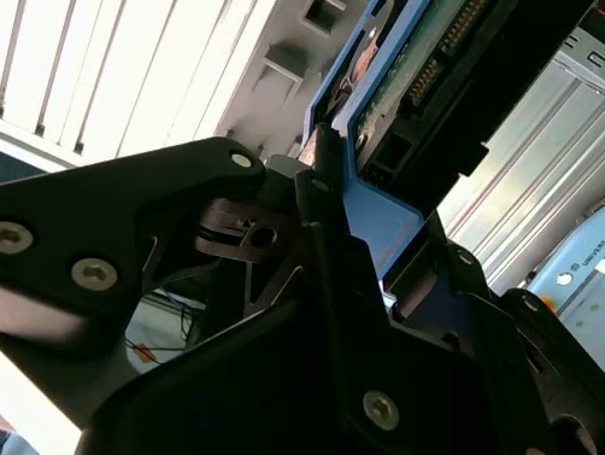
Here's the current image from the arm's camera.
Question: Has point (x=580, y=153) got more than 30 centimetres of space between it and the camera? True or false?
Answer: true

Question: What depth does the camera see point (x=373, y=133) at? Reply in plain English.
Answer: Around 13.7 centimetres.

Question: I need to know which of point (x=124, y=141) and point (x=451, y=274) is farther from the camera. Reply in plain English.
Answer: I think point (x=124, y=141).

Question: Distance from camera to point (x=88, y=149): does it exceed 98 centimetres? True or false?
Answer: false

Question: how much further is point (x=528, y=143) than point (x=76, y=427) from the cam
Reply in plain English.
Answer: I'd say 40.3 centimetres.

